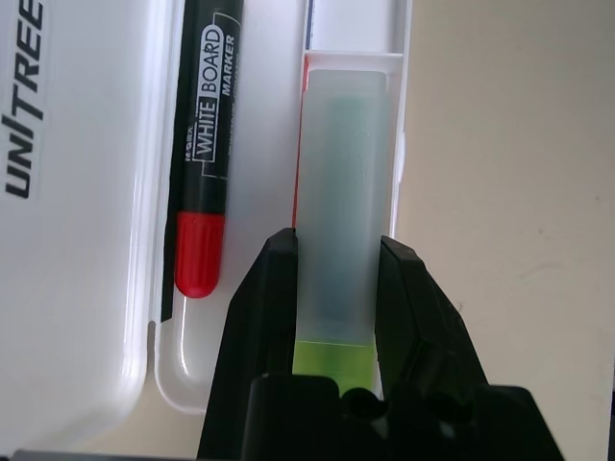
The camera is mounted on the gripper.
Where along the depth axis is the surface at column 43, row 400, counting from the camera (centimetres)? Roughly 10.6 centimetres.
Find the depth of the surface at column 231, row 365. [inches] Roughly 2.8 inches.
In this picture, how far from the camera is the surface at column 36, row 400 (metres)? Roughly 0.104 metres.
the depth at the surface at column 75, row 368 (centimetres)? Roughly 11.6 centimetres.
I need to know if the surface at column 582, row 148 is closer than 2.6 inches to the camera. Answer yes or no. No.
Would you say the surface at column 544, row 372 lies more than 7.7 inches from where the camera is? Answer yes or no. No.
